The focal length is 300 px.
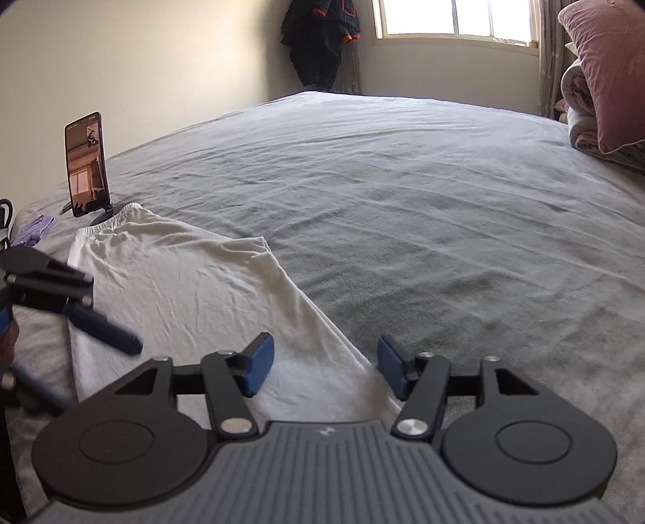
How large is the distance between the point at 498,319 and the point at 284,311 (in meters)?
0.141

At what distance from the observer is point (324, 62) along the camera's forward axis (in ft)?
6.688

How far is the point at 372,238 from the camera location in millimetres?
265

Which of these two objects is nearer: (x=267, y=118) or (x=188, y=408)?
(x=188, y=408)

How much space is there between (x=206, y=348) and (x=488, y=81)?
251.8 cm

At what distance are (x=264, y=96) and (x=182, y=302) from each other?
7.887ft

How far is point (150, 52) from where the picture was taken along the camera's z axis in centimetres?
123.9

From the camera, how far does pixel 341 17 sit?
1.796m

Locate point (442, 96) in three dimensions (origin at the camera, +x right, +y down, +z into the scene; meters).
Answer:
(0.956, -1.392, 2.013)

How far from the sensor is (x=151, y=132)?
1500 millimetres

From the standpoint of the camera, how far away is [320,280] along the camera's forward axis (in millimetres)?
223

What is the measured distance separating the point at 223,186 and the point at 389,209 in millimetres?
257

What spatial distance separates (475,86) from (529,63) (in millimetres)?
517

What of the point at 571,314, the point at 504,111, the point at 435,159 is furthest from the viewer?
the point at 504,111

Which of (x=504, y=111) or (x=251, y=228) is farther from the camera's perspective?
(x=504, y=111)

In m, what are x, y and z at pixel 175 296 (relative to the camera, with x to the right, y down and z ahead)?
(-0.118, 0.023, 0.216)

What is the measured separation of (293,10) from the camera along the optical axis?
1.825 m

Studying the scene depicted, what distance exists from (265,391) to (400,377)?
0.080m

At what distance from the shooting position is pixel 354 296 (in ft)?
0.668

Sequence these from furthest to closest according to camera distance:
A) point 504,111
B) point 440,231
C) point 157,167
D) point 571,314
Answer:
1. point 504,111
2. point 157,167
3. point 440,231
4. point 571,314

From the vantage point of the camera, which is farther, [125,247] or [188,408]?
[125,247]

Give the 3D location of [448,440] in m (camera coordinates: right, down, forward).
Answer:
(0.024, 0.034, 0.048)

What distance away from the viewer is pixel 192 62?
1.521 metres
